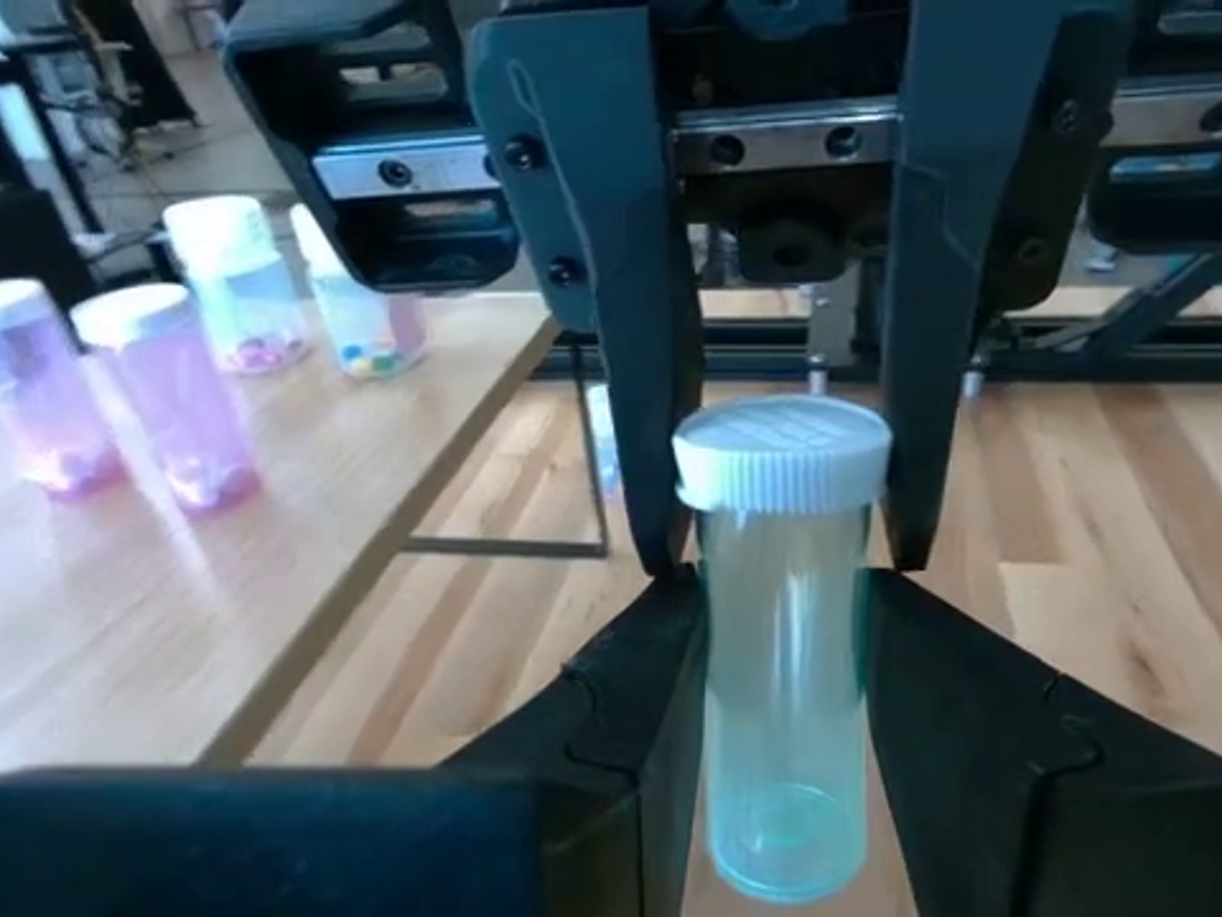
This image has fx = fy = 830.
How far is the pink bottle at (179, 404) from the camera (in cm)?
22.4
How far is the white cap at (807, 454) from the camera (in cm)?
9.8
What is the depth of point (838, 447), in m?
0.095
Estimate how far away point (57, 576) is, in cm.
21.6
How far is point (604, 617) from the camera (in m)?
0.401
